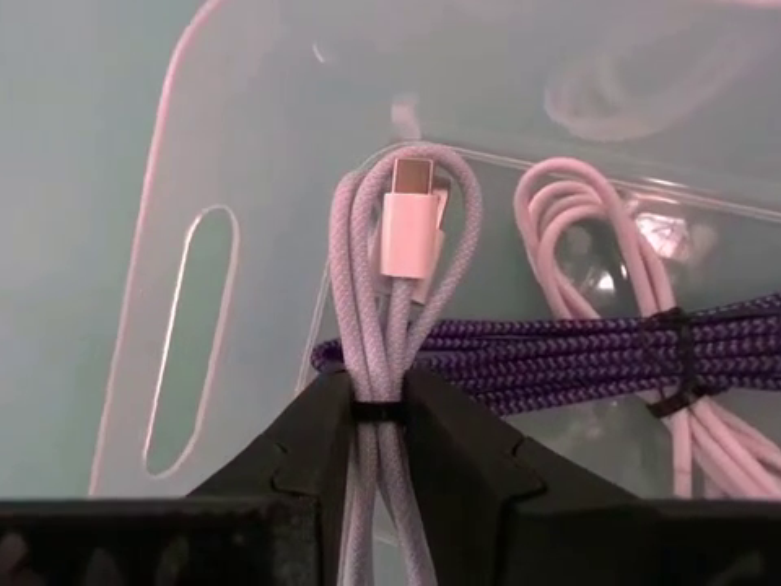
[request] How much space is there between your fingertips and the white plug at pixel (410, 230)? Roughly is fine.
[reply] approximately 3 centimetres
